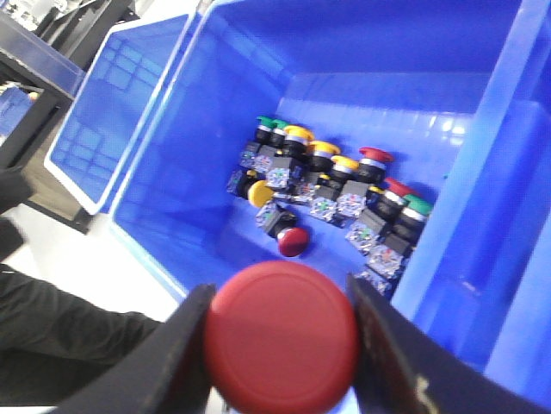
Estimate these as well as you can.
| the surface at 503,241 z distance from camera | 9 in |
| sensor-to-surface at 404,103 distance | 19 in |
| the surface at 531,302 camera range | 7 in |
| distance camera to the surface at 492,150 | 8 in |
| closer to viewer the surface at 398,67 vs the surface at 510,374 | the surface at 510,374 |
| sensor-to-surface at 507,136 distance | 9 in |
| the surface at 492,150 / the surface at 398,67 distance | 11 in |
